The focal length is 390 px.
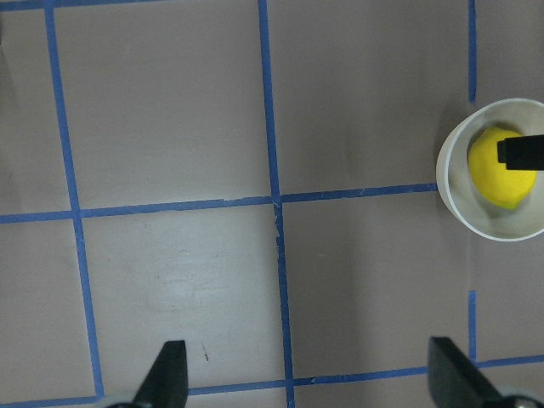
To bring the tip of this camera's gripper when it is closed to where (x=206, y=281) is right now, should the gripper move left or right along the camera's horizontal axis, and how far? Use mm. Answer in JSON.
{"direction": "left", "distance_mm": 97}

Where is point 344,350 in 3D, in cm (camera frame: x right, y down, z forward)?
(8.8, 18.9, 50.3)

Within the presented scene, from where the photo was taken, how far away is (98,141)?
457 mm

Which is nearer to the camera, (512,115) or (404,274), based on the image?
(512,115)

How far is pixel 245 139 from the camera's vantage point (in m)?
0.464

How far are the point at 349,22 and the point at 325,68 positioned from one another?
0.190 ft

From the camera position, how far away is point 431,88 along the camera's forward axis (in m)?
0.465

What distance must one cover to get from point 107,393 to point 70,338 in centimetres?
8.6

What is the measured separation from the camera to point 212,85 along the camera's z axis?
45.4 centimetres

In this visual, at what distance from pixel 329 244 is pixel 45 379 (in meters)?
0.394

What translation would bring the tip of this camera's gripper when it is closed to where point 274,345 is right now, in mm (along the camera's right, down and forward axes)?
(-14, 122, 338)

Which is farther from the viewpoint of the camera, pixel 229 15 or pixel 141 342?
pixel 141 342

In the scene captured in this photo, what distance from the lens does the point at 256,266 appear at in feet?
1.589

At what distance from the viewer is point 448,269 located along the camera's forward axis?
0.496m

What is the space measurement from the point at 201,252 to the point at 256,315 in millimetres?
105

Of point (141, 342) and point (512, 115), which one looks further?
point (141, 342)

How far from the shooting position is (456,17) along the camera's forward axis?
0.456 m

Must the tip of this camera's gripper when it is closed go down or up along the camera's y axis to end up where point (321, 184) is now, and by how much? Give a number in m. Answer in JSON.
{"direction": "up", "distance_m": 0.081}

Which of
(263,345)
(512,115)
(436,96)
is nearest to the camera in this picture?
(512,115)

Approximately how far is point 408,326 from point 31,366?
1.567 feet

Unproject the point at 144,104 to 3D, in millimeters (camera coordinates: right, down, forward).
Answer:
(-151, -115, 454)

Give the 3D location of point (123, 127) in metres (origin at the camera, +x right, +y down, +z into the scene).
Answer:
(-0.176, -0.088, 0.456)

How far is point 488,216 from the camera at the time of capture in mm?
469

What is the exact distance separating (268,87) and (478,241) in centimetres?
32.3

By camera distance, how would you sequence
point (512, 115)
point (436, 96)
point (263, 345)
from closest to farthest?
point (512, 115) < point (436, 96) < point (263, 345)

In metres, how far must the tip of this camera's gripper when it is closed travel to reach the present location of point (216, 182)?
0.330

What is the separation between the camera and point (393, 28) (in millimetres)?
454
